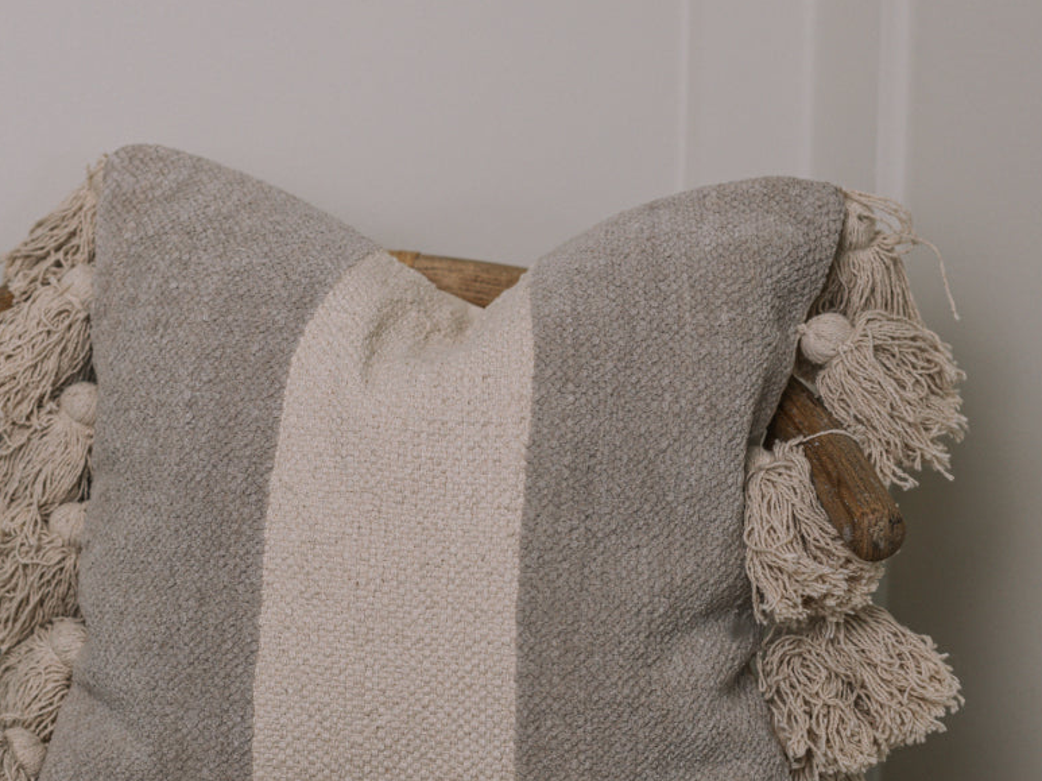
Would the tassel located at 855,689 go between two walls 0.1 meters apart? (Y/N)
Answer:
Y.
